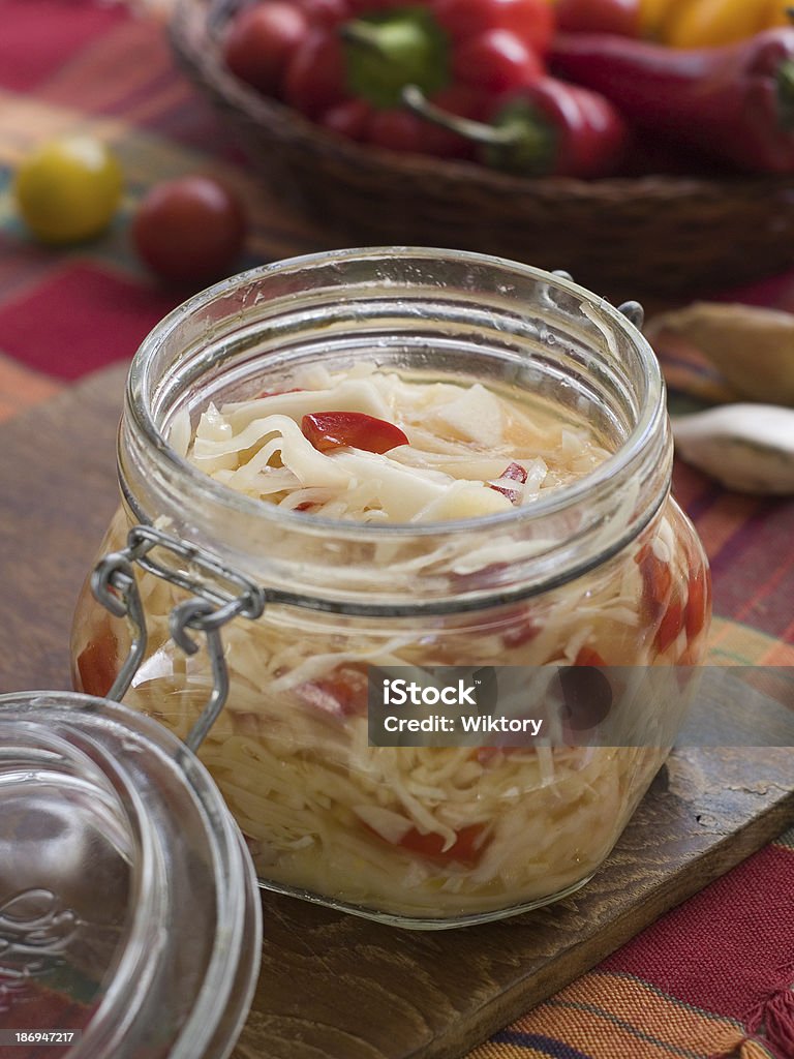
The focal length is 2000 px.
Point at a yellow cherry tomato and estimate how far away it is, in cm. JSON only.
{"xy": [69, 188], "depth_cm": 57.2}
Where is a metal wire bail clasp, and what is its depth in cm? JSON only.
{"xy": [184, 616], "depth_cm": 29.7}
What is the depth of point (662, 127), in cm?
53.0
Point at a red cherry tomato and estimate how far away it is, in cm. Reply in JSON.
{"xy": [189, 229], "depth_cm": 54.4}
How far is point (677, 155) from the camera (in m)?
0.54
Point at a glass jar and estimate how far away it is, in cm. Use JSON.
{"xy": [405, 586], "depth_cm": 29.8}
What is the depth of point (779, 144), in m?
0.50
